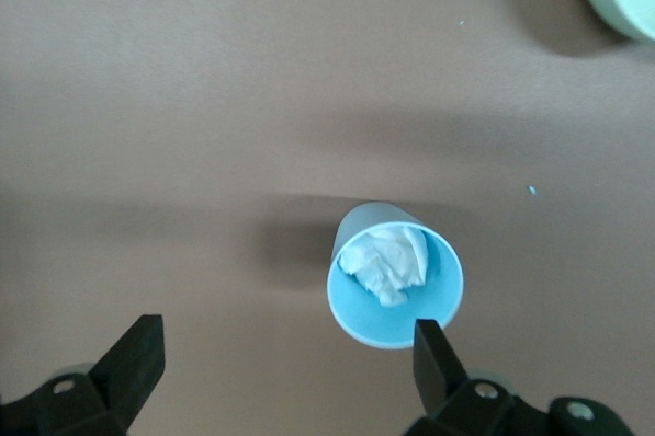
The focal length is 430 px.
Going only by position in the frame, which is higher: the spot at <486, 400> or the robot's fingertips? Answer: In the frame, the robot's fingertips appear higher than the spot at <486, 400>.
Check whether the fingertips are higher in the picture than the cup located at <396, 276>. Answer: No.
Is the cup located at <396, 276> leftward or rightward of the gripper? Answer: Right for the cup located at <396, 276>.
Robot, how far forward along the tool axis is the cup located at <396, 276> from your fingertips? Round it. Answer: 12 cm or so.
